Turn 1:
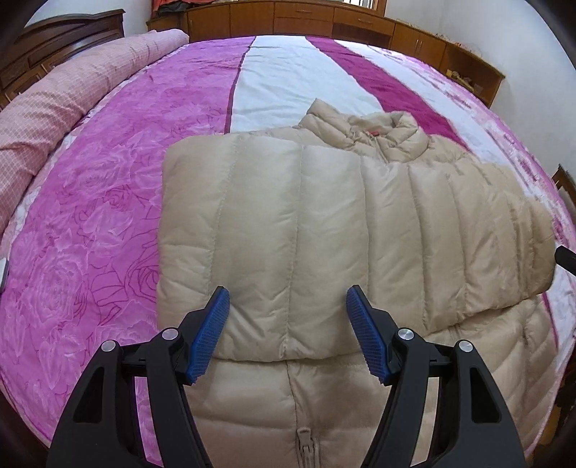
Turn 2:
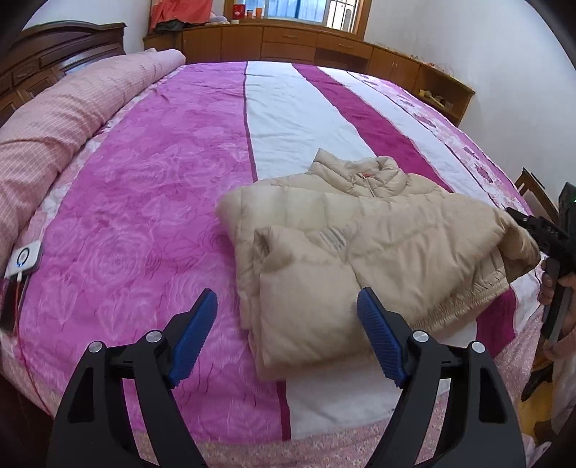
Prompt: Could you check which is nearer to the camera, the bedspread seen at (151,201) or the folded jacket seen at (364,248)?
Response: folded jacket

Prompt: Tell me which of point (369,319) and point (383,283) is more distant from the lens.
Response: point (383,283)

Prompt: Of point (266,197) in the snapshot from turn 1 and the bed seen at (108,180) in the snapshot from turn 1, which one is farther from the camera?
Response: bed seen at (108,180) in the snapshot from turn 1

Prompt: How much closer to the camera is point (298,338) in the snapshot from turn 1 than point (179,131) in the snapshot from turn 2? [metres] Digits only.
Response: 0.323

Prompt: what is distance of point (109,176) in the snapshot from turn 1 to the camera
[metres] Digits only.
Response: 0.231

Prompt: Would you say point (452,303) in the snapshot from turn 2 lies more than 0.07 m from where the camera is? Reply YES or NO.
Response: YES

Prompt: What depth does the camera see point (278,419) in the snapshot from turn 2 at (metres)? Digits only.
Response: 0.155

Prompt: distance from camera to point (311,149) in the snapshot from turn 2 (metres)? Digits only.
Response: 0.437

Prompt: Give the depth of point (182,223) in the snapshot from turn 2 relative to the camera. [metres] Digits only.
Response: 0.286

